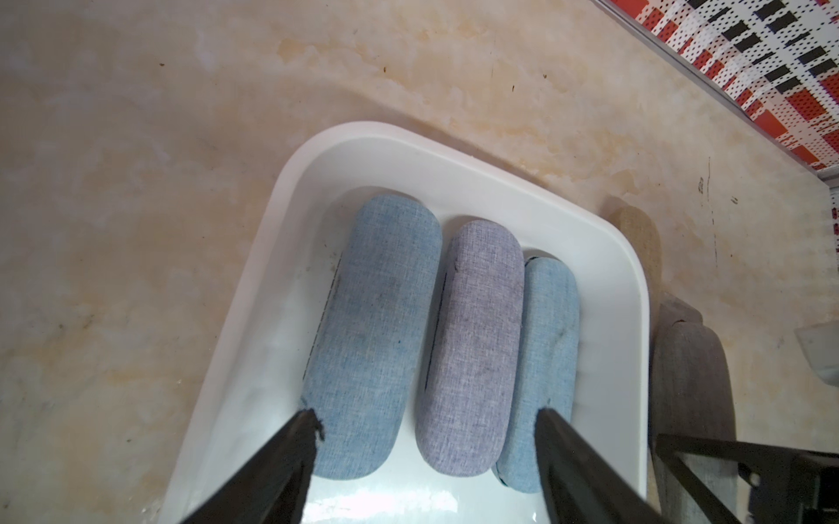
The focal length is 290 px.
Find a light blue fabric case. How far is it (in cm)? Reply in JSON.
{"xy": [371, 332], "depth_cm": 16.7}
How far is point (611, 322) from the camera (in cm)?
22.2
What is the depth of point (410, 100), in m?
0.24
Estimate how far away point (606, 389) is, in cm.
21.4
